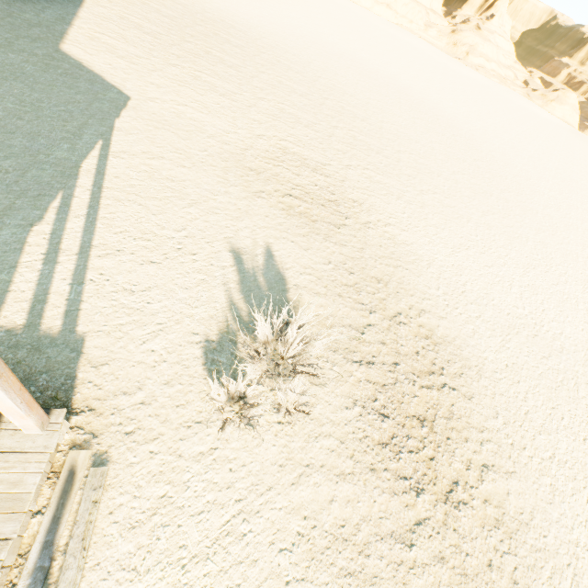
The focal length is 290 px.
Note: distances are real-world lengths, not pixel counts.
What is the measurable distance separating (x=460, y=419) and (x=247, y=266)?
18.6 feet

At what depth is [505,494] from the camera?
5516mm

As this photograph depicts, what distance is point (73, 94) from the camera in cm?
843

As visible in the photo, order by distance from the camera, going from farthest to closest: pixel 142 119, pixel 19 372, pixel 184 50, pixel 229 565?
pixel 184 50
pixel 142 119
pixel 19 372
pixel 229 565

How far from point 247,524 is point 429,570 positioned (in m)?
2.83

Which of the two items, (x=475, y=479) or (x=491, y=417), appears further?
(x=491, y=417)

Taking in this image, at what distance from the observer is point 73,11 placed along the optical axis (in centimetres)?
1180

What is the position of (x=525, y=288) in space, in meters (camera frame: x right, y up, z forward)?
(8.67, 0.22, 10.99)

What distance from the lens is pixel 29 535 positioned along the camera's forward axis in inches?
126

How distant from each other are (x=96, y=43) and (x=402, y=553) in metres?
17.1

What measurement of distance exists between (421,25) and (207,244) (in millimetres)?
99130

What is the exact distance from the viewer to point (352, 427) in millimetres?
5258

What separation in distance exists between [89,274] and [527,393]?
33.6 ft

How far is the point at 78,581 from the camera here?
3.10m

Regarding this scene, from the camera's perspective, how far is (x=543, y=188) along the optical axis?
2184cm

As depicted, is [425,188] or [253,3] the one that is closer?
[425,188]

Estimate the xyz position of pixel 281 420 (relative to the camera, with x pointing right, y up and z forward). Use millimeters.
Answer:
(-207, -2106, 4902)

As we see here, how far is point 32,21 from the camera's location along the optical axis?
1015 centimetres

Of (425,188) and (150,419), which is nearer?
(150,419)

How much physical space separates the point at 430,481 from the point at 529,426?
3.46 meters

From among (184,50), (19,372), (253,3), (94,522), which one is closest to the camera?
(94,522)

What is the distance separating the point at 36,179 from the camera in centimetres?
614

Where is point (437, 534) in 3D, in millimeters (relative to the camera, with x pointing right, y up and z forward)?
(2287, -3821, 4676)
